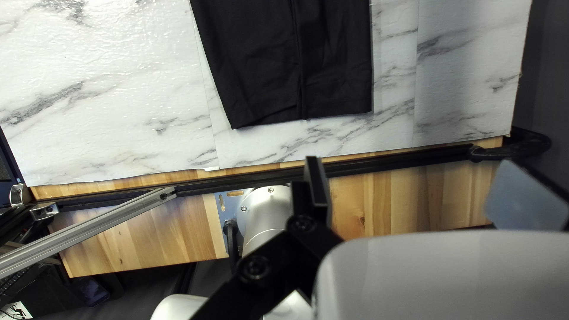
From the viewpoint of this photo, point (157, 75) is 44 centimeters away.
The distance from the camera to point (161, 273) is 103 centimeters.
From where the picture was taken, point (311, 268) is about 10 centimeters away.
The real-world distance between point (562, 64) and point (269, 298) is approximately 59 centimeters.
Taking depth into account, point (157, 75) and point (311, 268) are 42 centimeters apart.
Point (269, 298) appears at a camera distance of 10 centimeters.
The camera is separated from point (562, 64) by 46 centimeters.
